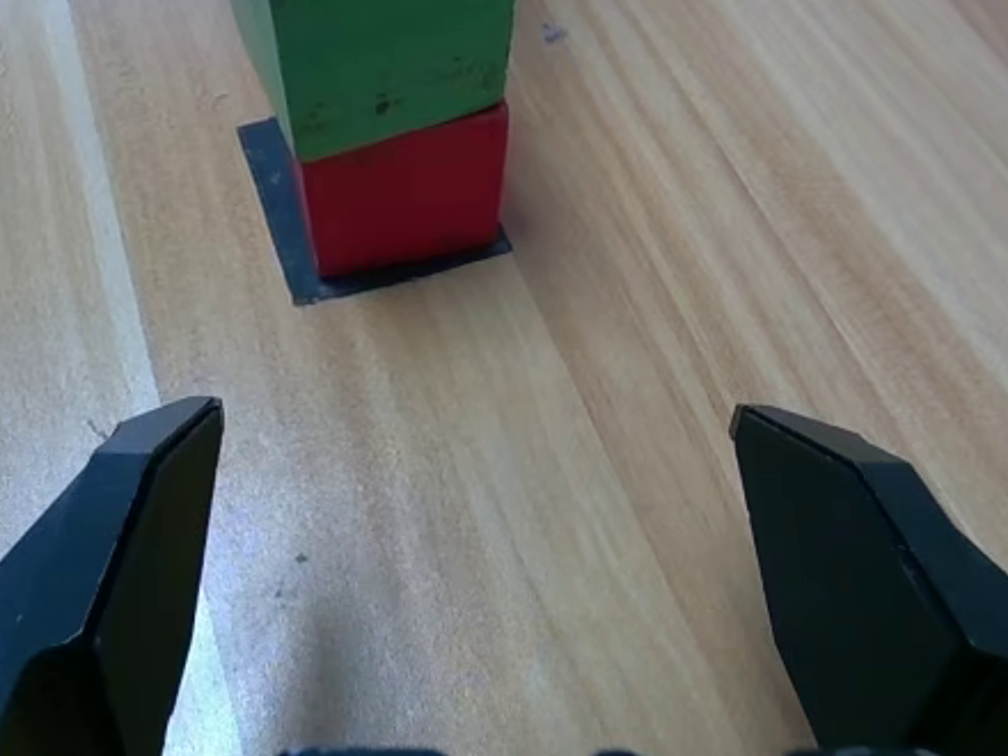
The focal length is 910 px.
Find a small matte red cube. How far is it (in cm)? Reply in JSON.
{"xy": [408, 189], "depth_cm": 17.9}
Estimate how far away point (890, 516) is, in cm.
9.3
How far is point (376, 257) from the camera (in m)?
0.195
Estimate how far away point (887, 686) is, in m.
0.091
